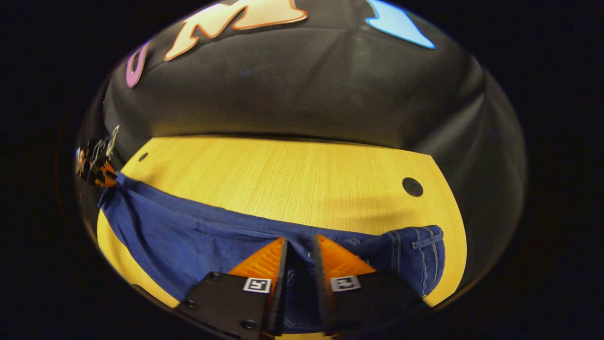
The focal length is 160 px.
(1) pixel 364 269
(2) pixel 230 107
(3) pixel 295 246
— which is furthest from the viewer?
(2) pixel 230 107

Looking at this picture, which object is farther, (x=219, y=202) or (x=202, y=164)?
(x=202, y=164)

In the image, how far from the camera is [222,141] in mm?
361

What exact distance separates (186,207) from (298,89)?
0.326m

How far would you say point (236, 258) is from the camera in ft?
0.502

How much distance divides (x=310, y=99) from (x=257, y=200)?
0.769 feet

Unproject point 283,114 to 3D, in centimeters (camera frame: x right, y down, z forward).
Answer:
(-4.0, -14.2, 29.5)

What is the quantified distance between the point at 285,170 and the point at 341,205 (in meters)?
0.130

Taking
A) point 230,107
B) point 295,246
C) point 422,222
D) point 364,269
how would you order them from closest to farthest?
point 364,269 < point 295,246 < point 422,222 < point 230,107

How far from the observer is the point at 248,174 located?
0.284 metres

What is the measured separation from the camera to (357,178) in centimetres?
28.0

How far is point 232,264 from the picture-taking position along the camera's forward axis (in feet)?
0.474

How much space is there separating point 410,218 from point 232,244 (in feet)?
0.961

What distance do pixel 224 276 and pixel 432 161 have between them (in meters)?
0.528

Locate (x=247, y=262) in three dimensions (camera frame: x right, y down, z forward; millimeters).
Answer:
(-41, 74, 88)

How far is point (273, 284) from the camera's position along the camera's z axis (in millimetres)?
65

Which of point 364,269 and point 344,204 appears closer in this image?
point 364,269

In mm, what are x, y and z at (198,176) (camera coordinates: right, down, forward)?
(-228, 6, 275)

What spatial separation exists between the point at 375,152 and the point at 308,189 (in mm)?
210

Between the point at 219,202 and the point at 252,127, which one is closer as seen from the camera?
the point at 219,202

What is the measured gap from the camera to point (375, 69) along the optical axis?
7.33 inches

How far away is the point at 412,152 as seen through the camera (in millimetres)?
351

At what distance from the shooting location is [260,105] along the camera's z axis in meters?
0.276
